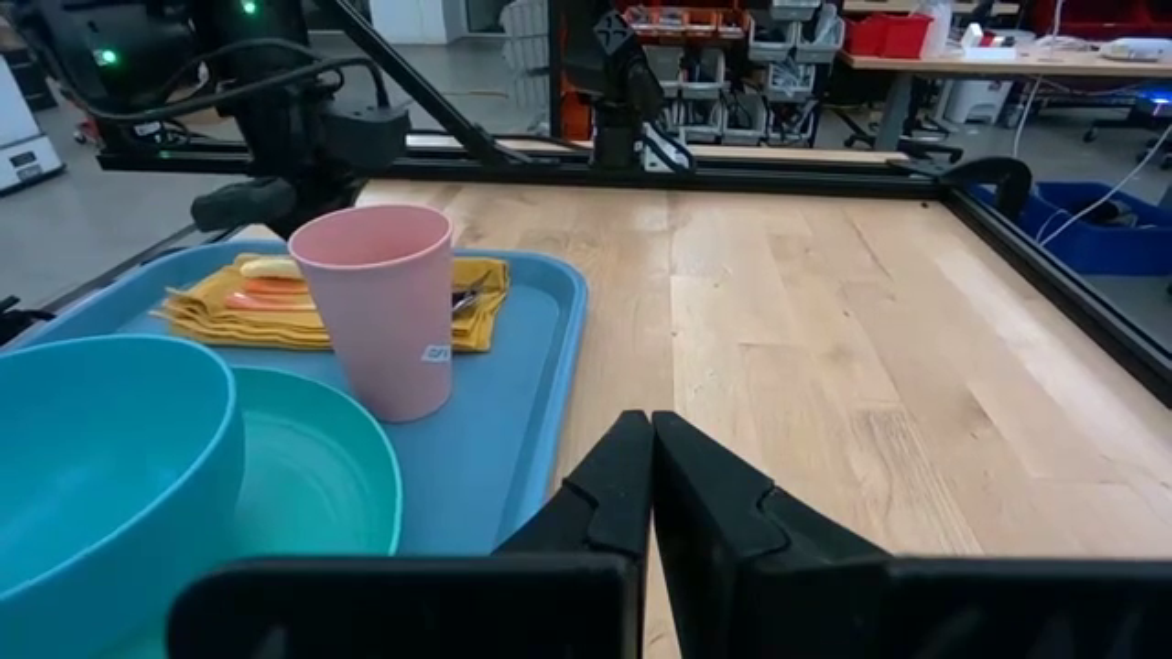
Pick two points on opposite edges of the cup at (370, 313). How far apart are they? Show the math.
Actual size ≈ 6.5 cm
Edges: (321, 313), (451, 313)
Apparent size = 451 - 321 = 130 px
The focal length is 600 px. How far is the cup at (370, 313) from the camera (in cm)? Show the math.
Distance = focal length × actual size / apparent size = 600 × 6.5 / 130 = 30.0 cm
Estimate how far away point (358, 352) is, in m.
0.320
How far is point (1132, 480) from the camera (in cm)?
31.2
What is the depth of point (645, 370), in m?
0.393
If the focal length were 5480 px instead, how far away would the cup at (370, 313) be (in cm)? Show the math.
Distance = focal length × actual size / apparent size = 5480 × 6.5 / 130 = 274.0 cm
